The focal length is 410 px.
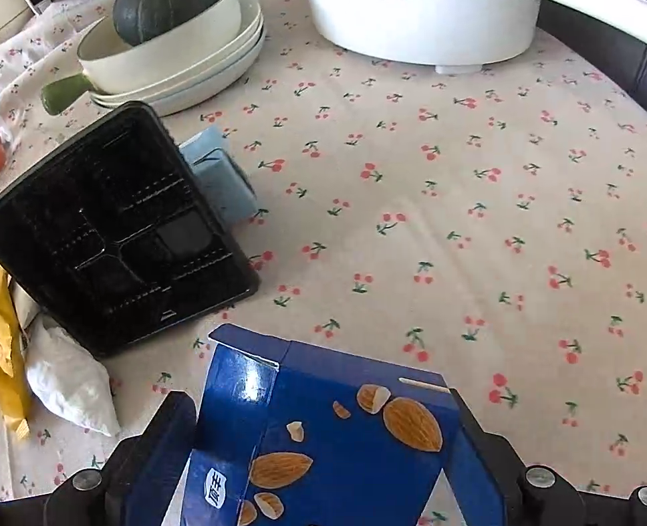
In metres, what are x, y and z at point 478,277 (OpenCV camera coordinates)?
(0.081, 0.007, 0.204)

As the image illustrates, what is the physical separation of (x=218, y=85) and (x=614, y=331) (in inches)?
12.74

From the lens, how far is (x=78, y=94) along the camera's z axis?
288 mm

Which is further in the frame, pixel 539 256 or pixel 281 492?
pixel 539 256

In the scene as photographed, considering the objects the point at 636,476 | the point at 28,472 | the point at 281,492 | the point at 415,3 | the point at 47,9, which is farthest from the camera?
the point at 47,9

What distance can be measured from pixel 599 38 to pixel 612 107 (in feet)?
0.64

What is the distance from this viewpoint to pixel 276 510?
0.310 ft

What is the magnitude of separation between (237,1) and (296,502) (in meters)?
0.36

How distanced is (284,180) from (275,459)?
19.4 centimetres

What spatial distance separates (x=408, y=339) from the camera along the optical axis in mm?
191

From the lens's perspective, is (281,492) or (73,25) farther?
(73,25)

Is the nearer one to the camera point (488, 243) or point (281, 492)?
point (281, 492)

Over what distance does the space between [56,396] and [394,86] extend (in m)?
0.32

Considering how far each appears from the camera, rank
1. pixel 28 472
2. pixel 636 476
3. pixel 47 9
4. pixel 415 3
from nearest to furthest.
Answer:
pixel 636 476 → pixel 28 472 → pixel 415 3 → pixel 47 9

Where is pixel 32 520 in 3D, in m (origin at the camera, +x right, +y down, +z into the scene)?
(-0.060, 0.052, 0.056)

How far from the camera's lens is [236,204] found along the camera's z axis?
226 millimetres

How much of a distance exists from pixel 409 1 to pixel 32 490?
1.353 ft

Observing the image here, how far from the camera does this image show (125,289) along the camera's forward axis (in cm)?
19.4

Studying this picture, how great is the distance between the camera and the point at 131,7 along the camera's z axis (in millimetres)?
263

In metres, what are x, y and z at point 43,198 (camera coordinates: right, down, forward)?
(-0.126, -0.032, 0.153)

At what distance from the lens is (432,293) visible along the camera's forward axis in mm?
203

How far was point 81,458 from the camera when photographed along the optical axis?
0.19 metres

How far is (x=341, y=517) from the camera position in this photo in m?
0.09
